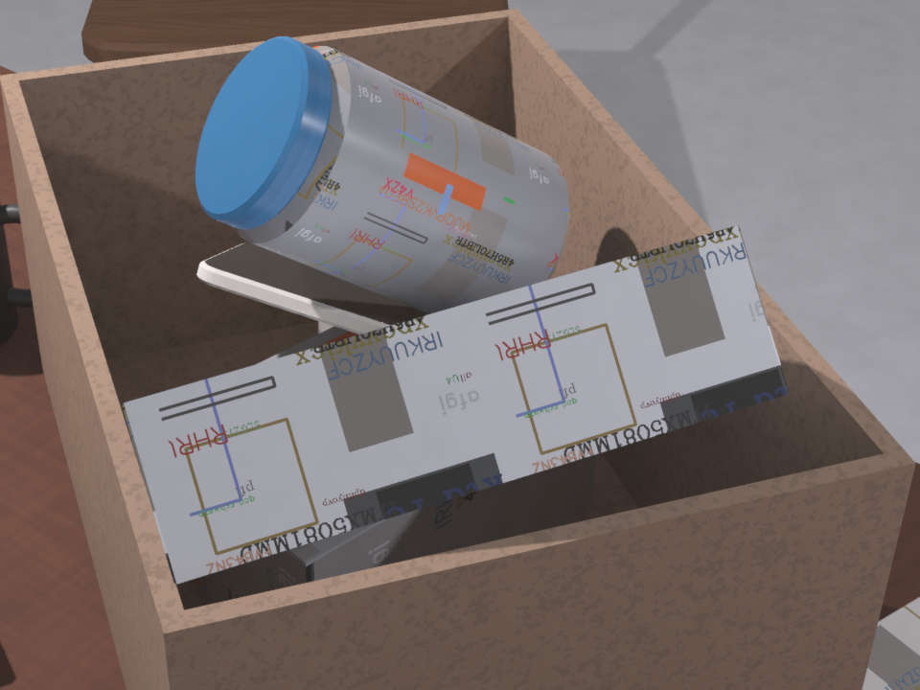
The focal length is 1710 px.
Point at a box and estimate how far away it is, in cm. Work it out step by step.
Position in the image: (452, 402)
Opposite edges: (148, 494), (763, 309)
Size in pixels = √((763 - 148)² + (494 - 309)²) = 642 px
Actual size ≈ 20.8 cm
Distance = focal length · actual size / size in pixels = 1710 · 20.8 / 642 = 55.4 cm
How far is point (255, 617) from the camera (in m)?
0.520
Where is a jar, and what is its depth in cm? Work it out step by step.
Position in the image: (377, 180)
Opposite edges: (339, 277), (428, 96)
Size in pixels = √((428 - 339)² + (277 - 96)²) = 202 px
Actual size ≈ 8.3 cm
Distance = focal length · actual size / size in pixels = 1710 · 8.3 / 202 = 70.3 cm
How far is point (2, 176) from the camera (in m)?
1.055
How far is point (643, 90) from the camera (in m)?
2.648
